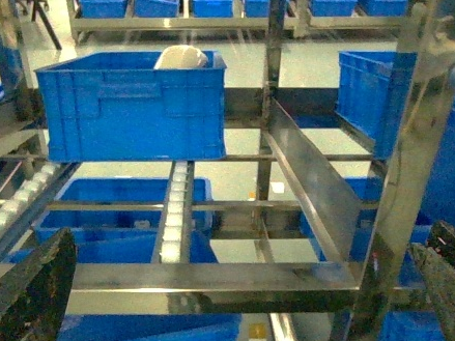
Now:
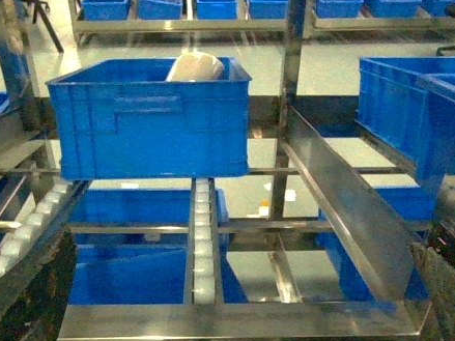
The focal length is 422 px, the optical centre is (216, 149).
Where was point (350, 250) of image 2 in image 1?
[314, 225]
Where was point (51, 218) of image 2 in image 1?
[37, 194]
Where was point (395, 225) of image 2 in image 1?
[348, 197]
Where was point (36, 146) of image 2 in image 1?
[30, 135]
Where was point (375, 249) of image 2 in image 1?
[333, 221]
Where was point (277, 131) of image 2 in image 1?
[260, 122]
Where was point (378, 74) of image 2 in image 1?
[354, 66]
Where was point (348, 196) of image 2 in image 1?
[315, 176]
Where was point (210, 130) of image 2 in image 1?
[188, 115]
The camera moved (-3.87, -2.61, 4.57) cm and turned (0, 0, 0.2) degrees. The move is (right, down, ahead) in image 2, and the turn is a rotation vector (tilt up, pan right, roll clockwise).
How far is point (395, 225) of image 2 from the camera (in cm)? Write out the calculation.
In image 1: (348, 197)
Lens distortion: small
Without the rotation = (348, 197) rotated by (0, 0, -0.2) degrees = (348, 197)
Parallax in x = 348 − 395 = -47 px
Pixels from centre = 348 − 216 = 132 px
Depth = (focal length × move right − pixels from centre × move ahead) / parallax = (422 × (-3.87) − 132 × 4.57) / (-47) = (-1633.14 − 603.24) / (-47) = -2236.38 / (-47) = 47.6 cm
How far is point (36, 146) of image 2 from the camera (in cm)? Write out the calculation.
In image 1: (30, 135)
Lens distortion: small
Without the rotation = (30, 135) rotated by (0, 0, -0.2) degrees = (30, 136)
Parallax in y = 136 − 146 = -10 px
Pixels from centre = 136 − 149 = -13 px
Depth = (focal length × move down − pixels from centre × move ahead) / parallax = (422 × (-2.61) − (-13) × 4.57) / (-10) = (-1101.42 − (-59.41)) / (-10) = -1042.01 / (-10) = 104.2 cm
